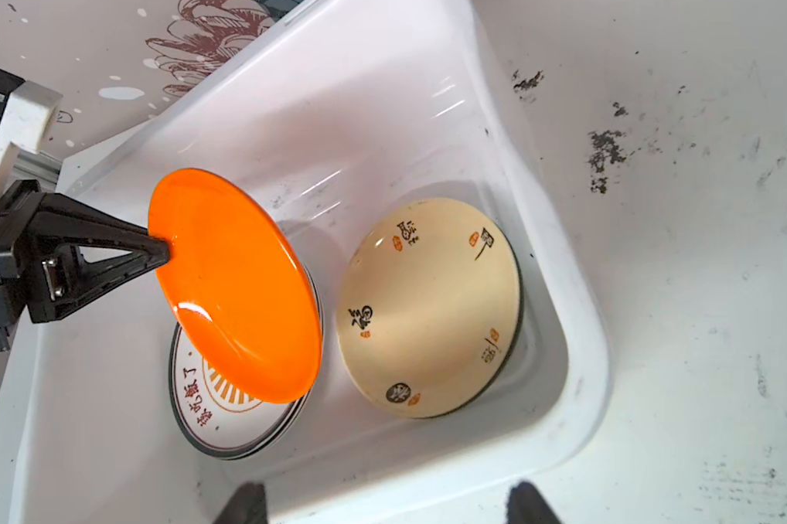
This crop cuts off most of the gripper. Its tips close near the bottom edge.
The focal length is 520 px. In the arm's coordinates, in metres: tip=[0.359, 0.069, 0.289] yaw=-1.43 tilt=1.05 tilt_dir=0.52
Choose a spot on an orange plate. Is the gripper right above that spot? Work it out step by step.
Orange plate: pixel (235, 284)
Spot straight below the gripper: (638, 497)
Gap right in the picture ≈ -0.197 m
Gap up in the picture ≈ 0.119 m
Picture right, in the arm's axes = (cos(yaw), sin(yaw)) = (cos(-1.43), sin(-1.43)) = (0.140, -0.990)
Picture up, in the arm's axes = (-sin(yaw), cos(yaw)) = (0.990, 0.140)
Move = gap right × picture right + gap up × picture up = -0.197 × (0.140, -0.990) + 0.119 × (0.990, 0.140) = (0.090, 0.212) m
New position = tip + move = (0.359, 0.069) + (0.090, 0.212) = (0.449, 0.281) m
Distance to move = √(0.090² + 0.212²) = 0.230 m
Lined up (within 0.02 m)? 0.230 ≥ 0.02, so no
